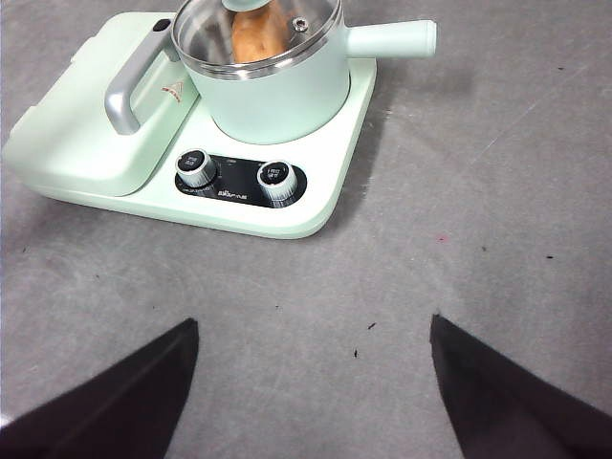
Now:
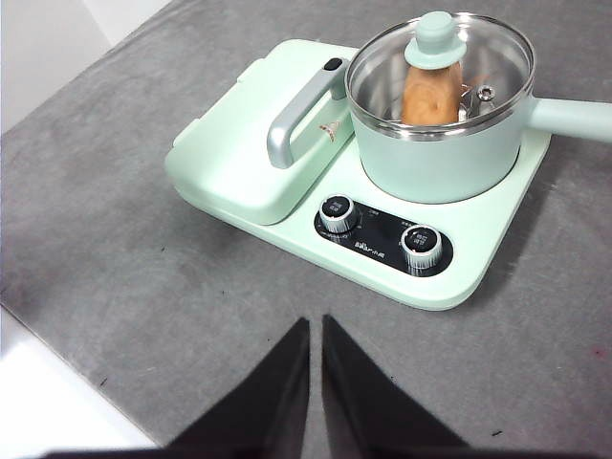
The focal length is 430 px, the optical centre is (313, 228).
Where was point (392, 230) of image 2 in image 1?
[250, 173]
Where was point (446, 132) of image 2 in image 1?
[275, 64]
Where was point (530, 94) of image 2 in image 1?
[341, 22]
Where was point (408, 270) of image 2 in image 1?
[271, 204]
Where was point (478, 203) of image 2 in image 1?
[322, 133]
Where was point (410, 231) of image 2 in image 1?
[264, 168]
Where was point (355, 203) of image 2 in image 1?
[211, 156]
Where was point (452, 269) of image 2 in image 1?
[308, 193]
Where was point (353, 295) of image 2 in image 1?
[230, 245]
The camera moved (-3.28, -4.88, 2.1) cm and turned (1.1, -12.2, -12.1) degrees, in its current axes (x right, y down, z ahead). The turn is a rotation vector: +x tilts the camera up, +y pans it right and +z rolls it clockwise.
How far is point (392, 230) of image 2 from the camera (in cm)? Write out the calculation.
In image 1: (250, 173)
Lens distortion: small
Corrected for the turn = (250, 173) rotated by (-1.1, 12.2, 12.1) degrees = (353, 179)
Shift in y = 179 - 230 = -51 px
Pixels from centre = 179 - 228 = -49 px
Depth = (focal length * move down - pixels from centre * move ahead) / shift = (430 * (-4.88) - (-49) * 2.1) / (-51) = (-2098.4 - (-102.9)) / (-51) = -1995.5 / (-51) = 39.1 cm
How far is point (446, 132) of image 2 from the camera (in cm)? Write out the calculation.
In image 1: (275, 64)
Lens distortion: small
Corrected for the turn = (275, 64) rotated by (-1.1, 12.2, 12.1) degrees = (401, 77)
Shift in y = 77 - 132 = -55 px
Pixels from centre = 77 - 228 = -151 px
Depth = (focal length * move down - pixels from centre * move ahead) / shift = (430 * (-4.88) - (-151) * 2.1) / (-55) = (-2098.4 - (-317.1)) / (-55) = -1781.3 / (-55) = 32.4 cm
